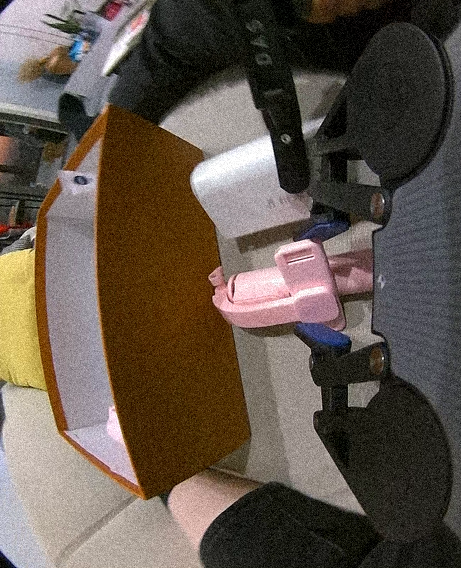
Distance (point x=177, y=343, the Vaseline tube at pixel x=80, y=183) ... 16.4 cm
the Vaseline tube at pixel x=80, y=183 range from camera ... 18.8 cm
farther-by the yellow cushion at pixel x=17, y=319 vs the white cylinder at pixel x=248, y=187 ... 40.3 cm
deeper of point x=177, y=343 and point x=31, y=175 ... Point x=31, y=175
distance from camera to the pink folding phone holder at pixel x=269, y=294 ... 16.7 cm
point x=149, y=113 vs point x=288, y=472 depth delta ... 12.6 cm
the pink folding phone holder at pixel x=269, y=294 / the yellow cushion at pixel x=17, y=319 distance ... 79.4 cm
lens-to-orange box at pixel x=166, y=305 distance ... 16.6 cm
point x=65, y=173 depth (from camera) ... 18.3 cm
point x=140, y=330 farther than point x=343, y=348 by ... 4.6 cm
